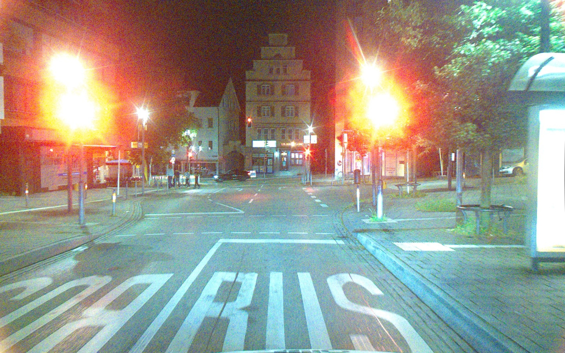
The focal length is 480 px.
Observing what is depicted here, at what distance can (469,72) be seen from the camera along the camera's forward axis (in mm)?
8742

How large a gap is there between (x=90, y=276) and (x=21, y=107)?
76.5ft

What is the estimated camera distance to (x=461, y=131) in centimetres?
979

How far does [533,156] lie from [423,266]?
2.12 metres

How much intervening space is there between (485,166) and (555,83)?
4378 mm

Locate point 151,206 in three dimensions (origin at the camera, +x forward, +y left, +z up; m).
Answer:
(21.18, 6.02, -1.40)

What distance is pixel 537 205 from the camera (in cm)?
659

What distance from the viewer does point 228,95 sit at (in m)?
72.4

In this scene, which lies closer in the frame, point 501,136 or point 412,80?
point 501,136

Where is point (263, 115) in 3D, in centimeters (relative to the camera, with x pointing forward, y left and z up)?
(6954, 345, 810)

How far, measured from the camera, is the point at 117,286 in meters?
6.39

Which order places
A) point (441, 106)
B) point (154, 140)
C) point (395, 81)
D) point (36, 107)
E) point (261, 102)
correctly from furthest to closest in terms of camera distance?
1. point (261, 102)
2. point (154, 140)
3. point (36, 107)
4. point (395, 81)
5. point (441, 106)

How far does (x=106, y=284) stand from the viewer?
6464mm

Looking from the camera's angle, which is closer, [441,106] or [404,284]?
[404,284]

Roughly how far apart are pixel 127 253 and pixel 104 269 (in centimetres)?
150

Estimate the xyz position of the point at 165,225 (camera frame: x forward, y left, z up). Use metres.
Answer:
(13.72, 3.50, -1.42)

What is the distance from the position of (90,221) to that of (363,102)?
35855 mm

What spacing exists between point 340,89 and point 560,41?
132 feet

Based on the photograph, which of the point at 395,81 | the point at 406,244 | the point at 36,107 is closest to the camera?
the point at 406,244

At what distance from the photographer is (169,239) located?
10.6 m

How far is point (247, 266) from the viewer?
7619 millimetres

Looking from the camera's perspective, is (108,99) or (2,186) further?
(108,99)

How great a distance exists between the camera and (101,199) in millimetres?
25896
